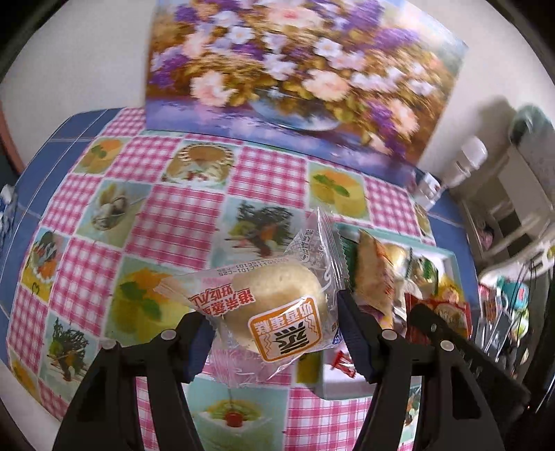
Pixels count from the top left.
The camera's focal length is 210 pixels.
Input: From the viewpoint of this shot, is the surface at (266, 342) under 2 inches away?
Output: no
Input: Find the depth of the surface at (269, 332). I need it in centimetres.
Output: The surface at (269, 332) sits about 9.0 centimetres away.
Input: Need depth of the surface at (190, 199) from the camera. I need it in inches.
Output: 11.8 inches from the camera.
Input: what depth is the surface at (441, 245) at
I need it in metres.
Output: 0.361 metres.
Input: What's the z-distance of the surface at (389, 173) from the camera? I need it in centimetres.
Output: The depth is 39.6 centimetres.
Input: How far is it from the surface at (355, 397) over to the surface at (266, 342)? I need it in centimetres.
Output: approx 19.6 centimetres
